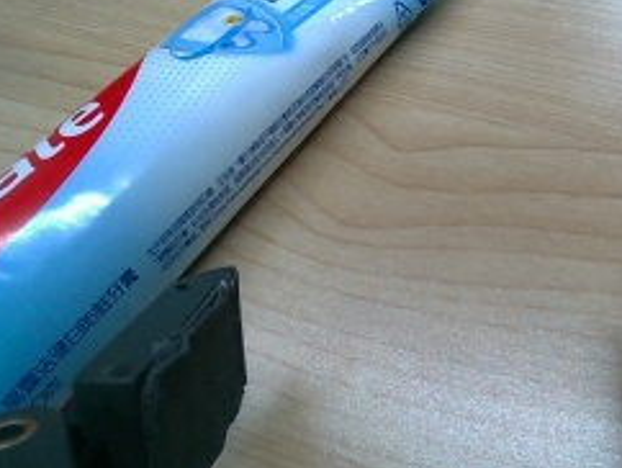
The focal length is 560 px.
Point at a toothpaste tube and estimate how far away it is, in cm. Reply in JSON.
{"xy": [1, 302], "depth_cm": 9.4}
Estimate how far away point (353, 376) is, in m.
0.113
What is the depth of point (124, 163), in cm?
10.9
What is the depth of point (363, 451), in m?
0.105
